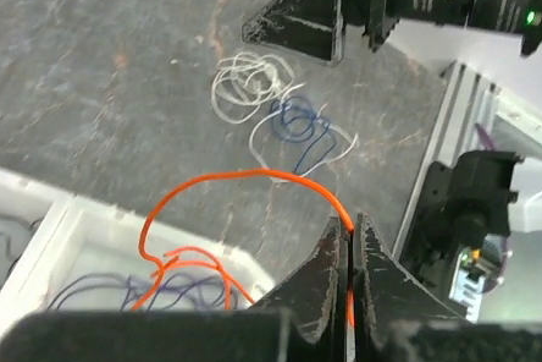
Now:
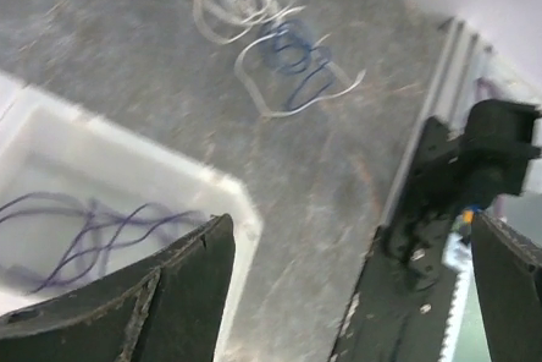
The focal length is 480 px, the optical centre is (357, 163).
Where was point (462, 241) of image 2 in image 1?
[469, 277]
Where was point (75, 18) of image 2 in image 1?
[114, 123]
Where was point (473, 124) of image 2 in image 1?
[456, 175]
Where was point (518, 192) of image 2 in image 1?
[507, 232]
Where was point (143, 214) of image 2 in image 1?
[175, 282]
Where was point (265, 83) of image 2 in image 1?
[276, 153]
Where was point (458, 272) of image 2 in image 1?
[467, 306]
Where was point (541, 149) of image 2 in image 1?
[516, 194]
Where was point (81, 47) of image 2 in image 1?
[120, 146]
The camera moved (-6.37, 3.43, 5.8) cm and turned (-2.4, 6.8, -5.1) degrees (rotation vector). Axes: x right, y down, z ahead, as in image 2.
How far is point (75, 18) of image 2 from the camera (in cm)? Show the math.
Match in image 1: (114, 123)
Lens distortion: small
With the camera's turn undone = (114, 123) rotated by (2.4, -6.8, 5.1) degrees = (42, 73)
Disparity in y = 73 - 18 = 55 px
Pixels from centre = 73 - 163 = -90 px
Depth = (focal length * move down - pixels from centre * move ahead) / disparity = (480 * 3.43 - (-90) * 5.8) / 55 = (1646.4 - (-522)) / 55 = 2168.4 / 55 = 39.4 cm
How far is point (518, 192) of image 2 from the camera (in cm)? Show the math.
Match in image 1: (507, 232)
Lens distortion: small
With the camera's turn undone = (507, 232) rotated by (2.4, -6.8, 5.1) degrees = (440, 220)
Disparity in x = 440 - 518 = -78 px
Pixels from centre = 440 - 357 = 83 px
Depth = (focal length * move right - pixels from centre * move ahead) / disparity = (480 * (-6.37) - 83 * 5.8) / (-78) = (-3057.6 - 481.4) / (-78) = -3539 / (-78) = 45.4 cm
